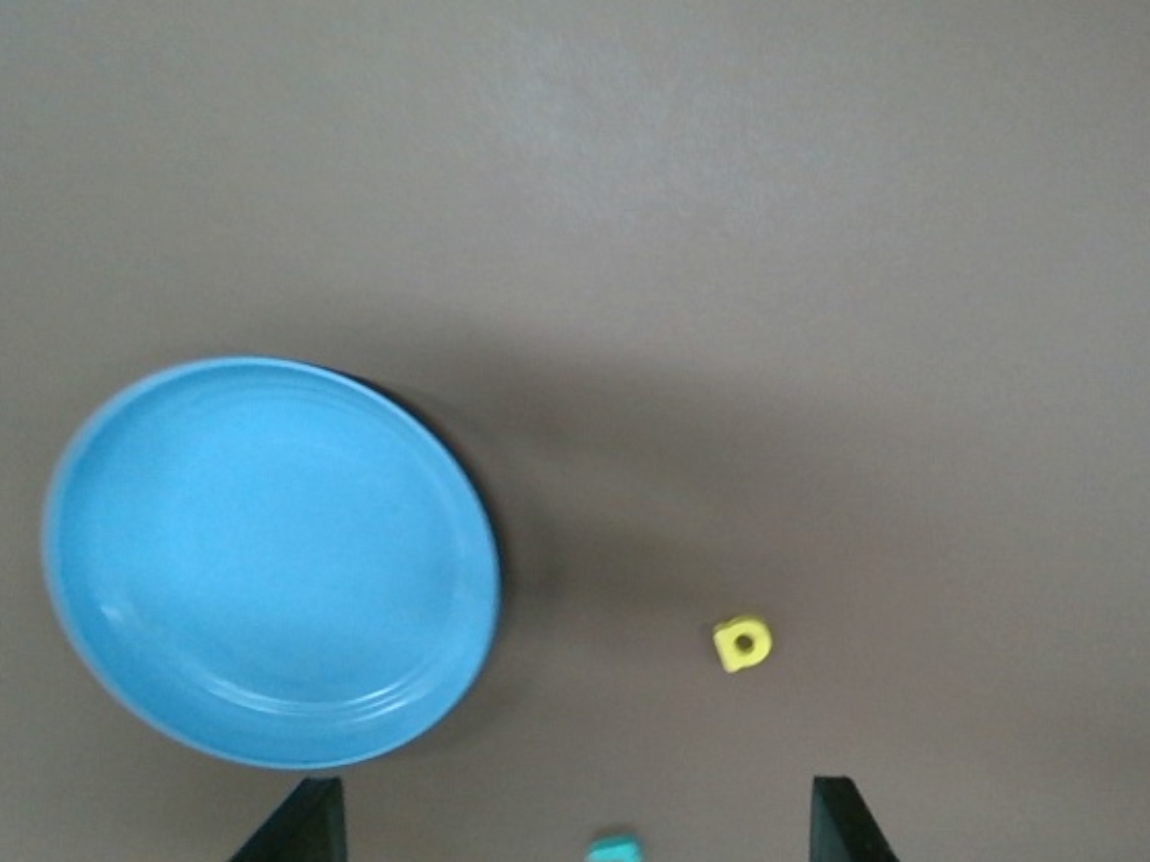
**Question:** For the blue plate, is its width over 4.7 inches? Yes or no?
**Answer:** yes

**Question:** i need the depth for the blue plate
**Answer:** Roughly 15 inches.

